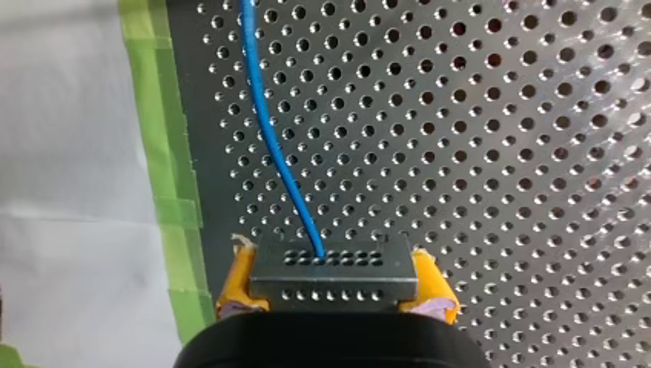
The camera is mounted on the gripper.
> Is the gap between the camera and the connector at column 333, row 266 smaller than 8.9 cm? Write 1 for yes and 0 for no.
0
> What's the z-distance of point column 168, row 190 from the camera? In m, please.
0.385 m
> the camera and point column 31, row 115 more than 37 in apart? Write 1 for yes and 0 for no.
0
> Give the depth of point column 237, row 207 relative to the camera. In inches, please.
14.7 in
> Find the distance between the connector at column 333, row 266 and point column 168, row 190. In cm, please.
30.6 cm
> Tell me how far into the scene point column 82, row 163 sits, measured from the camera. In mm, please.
408 mm
